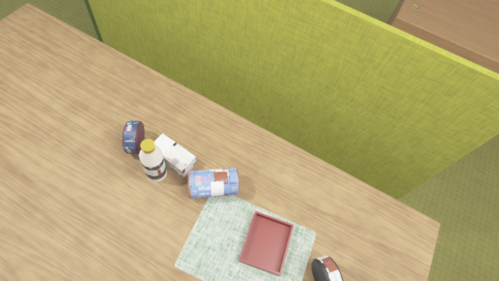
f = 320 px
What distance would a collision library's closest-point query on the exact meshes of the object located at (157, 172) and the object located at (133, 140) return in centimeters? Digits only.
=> 3.3
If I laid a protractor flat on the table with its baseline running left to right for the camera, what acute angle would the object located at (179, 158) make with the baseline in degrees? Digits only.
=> 35
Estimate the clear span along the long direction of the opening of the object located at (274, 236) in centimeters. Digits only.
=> 11.1
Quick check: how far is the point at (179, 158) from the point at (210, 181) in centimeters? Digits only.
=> 10.7
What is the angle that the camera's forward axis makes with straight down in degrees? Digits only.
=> 30
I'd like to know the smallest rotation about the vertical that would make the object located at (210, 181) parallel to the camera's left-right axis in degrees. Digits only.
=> 8
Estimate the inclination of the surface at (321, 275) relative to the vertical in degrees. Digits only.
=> 1
